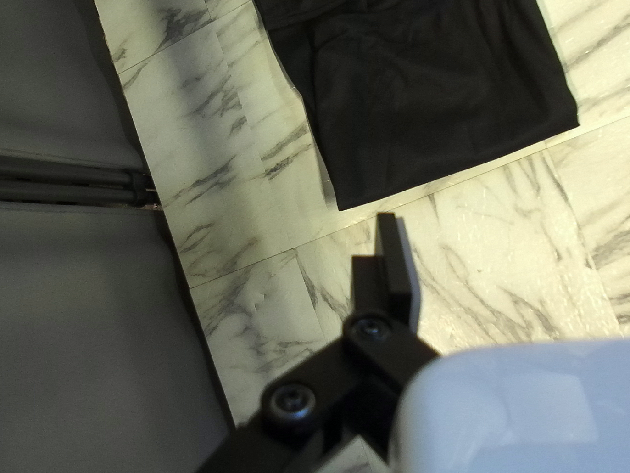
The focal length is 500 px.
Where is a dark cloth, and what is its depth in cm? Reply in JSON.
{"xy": [419, 59], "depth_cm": 55.3}
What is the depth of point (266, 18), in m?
0.594
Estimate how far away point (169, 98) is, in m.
0.655
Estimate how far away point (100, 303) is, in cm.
53.5
